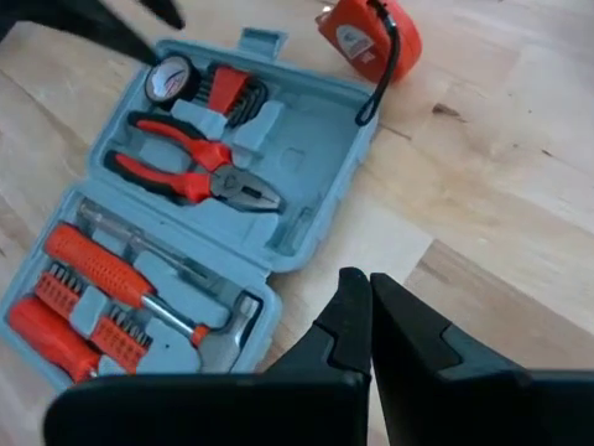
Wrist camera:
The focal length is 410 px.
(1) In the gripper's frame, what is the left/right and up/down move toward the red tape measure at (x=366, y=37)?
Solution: 0.006 m to the right, 0.074 m up
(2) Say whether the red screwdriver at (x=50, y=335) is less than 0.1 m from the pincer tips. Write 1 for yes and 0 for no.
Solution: 0
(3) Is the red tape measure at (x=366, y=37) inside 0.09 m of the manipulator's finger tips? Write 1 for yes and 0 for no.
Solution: 0
